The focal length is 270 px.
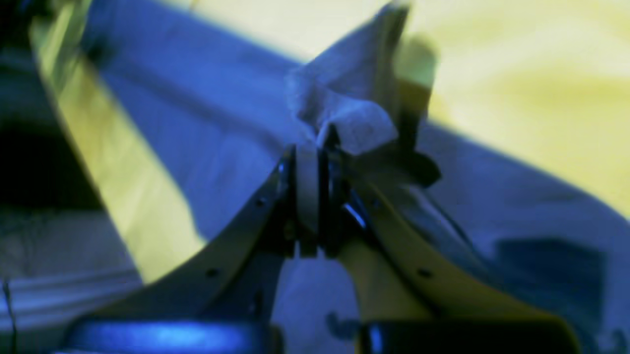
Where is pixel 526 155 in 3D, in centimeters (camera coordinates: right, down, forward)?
(12.0, -1.3, 15.2)

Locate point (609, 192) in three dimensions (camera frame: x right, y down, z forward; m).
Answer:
(0.150, 0.008, 0.135)

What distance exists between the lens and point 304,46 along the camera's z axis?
8.98 inches

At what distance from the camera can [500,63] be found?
0.16 m

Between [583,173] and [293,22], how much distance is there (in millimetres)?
230

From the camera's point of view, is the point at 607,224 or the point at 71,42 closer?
the point at 607,224

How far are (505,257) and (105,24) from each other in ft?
1.82

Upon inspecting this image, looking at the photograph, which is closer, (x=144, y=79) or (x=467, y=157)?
(x=467, y=157)

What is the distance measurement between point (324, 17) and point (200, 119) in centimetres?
15.8

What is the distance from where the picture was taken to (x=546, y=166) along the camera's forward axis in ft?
0.48

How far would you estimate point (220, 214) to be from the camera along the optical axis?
10.22 inches

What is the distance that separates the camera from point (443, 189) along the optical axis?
16.8 centimetres

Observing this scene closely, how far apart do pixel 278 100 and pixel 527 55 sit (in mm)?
176

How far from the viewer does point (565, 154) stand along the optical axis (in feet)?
0.47

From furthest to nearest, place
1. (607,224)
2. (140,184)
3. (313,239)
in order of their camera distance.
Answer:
(140,184), (607,224), (313,239)

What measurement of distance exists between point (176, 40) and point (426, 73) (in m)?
0.28

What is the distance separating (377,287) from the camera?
2.78 inches

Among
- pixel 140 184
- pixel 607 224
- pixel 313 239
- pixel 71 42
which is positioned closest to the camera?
pixel 313 239

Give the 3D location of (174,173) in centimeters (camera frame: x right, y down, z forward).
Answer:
(-15.4, -0.4, 29.4)

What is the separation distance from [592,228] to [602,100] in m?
0.07

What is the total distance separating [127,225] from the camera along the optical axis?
33.1cm

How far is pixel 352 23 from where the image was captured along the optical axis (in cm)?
20.9
